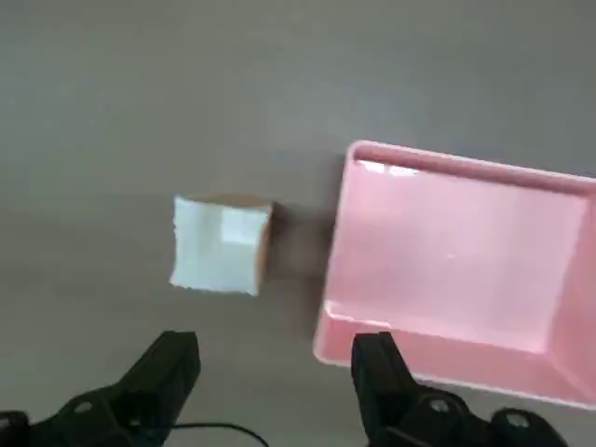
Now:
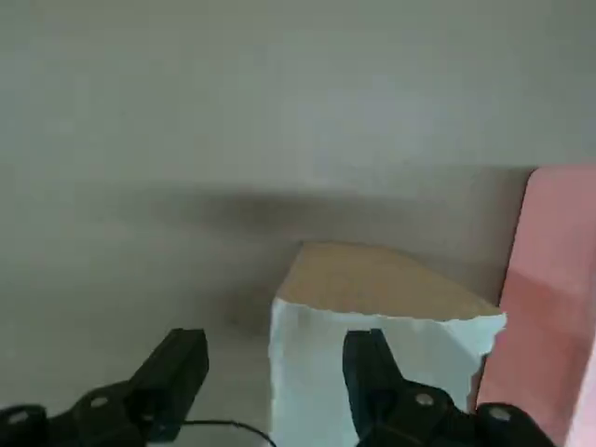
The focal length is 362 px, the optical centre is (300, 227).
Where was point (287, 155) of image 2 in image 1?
[211, 142]
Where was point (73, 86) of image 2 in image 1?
[92, 99]
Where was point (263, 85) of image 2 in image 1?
[197, 102]
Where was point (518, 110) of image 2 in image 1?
[341, 119]
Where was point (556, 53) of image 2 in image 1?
[360, 88]
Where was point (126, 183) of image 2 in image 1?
[120, 156]
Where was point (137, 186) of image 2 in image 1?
[126, 158]
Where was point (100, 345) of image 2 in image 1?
[101, 253]
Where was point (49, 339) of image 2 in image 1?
[72, 249]
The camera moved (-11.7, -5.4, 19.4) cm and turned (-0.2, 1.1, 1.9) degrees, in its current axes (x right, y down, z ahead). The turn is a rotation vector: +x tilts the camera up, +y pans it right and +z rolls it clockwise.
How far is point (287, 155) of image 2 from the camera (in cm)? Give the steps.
Same point in image 1: (211, 142)
Lens distortion: small
Corrected for the turn = (211, 142) rotated by (0.2, -1.1, -1.9) degrees = (201, 143)
Disparity in x = 201 - 287 = -86 px
Pixels from centre = 201 - 300 = -99 px
Depth = (focal length · move right - pixels from centre · move ahead) / disparity = (362 · (-11.7) - (-99) · 19.4) / (-86) = (-4235.4 - (-1920.6)) / (-86) = -2314.8 / (-86) = 26.9 cm
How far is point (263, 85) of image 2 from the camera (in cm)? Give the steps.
Same point in image 1: (197, 102)
Lens distortion: small
Corrected for the turn = (197, 102) rotated by (0.2, -1.1, -1.9) degrees = (185, 103)
Disparity in x = 185 - 263 = -78 px
Pixels from centre = 185 - 300 = -115 px
Depth = (focal length · move right - pixels from centre · move ahead) / disparity = (362 · (-11.7) - (-115) · 19.4) / (-78) = (-4235.4 - (-2231)) / (-78) = -2004.4 / (-78) = 25.7 cm
